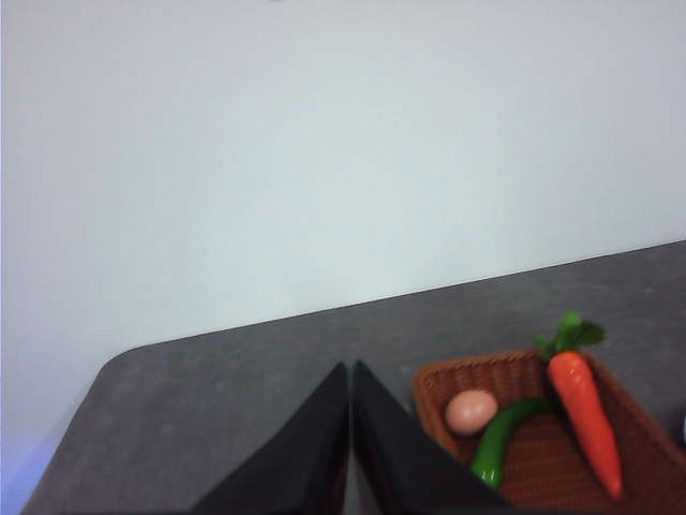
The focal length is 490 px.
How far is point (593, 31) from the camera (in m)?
0.715
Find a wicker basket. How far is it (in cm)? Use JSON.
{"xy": [549, 474], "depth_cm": 45.2}
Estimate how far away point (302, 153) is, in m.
0.708
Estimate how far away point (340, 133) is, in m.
0.706
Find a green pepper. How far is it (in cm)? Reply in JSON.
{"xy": [489, 458], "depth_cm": 44.2}
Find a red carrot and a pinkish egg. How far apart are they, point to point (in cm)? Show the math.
Red carrot: pixel (570, 374), depth ≈ 48.4 cm
Pinkish egg: pixel (470, 410), depth ≈ 49.4 cm
Difference across the image ≈ 10.4 cm
Depth difference = 49.4 − 48.4 = 1.0 cm
Distance = √(difference across the image² + depth difference²) = √(10.4² + 1.0²) = 10.4 cm
